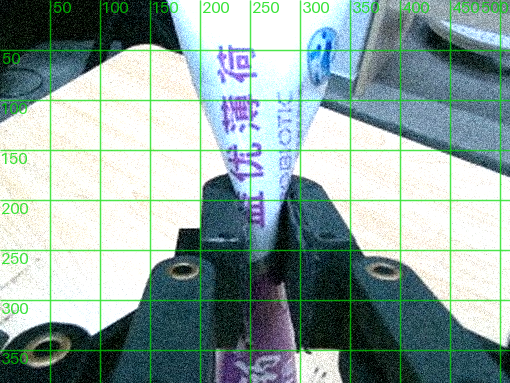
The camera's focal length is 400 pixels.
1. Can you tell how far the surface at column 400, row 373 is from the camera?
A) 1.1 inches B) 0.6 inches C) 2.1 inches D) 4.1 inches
C
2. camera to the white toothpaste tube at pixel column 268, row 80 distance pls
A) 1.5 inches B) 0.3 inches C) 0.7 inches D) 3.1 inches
D
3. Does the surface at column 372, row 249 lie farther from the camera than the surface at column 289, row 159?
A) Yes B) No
A
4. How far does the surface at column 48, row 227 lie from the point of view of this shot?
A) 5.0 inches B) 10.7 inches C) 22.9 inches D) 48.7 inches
B
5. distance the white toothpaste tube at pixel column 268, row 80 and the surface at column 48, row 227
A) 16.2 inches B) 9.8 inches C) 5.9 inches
B
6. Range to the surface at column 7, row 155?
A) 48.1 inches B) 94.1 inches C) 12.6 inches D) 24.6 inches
C
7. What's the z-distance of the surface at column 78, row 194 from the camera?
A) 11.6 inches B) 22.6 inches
A
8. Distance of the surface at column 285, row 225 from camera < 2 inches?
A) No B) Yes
A
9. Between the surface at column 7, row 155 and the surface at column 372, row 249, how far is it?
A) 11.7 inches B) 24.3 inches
A
